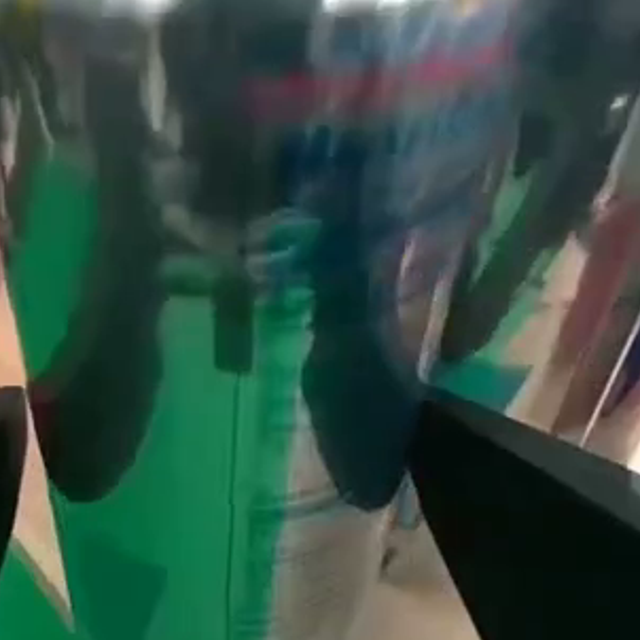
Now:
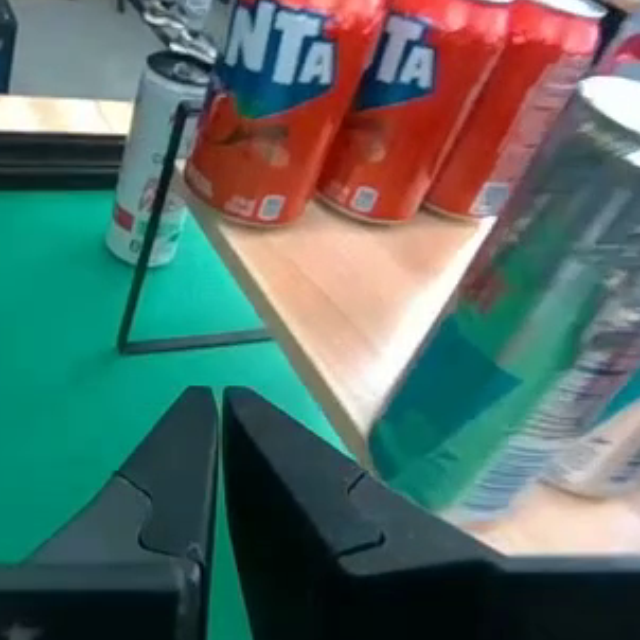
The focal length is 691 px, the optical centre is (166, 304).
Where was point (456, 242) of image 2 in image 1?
hidden
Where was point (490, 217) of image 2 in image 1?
hidden
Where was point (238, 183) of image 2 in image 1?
out of view
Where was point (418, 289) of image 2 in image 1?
hidden
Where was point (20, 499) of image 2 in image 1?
out of view
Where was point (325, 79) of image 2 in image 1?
out of view
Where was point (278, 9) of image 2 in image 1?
out of view
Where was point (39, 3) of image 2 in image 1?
out of view
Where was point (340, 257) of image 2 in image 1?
hidden
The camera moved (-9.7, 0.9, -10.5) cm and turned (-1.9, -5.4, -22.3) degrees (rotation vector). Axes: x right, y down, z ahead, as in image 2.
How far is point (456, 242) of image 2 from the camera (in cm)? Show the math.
Same point in image 1: hidden, so can't triangulate
Depth ≈ 37.7 cm
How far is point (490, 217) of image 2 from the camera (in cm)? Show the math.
Same point in image 1: hidden, so can't triangulate
Depth ≈ 40.6 cm
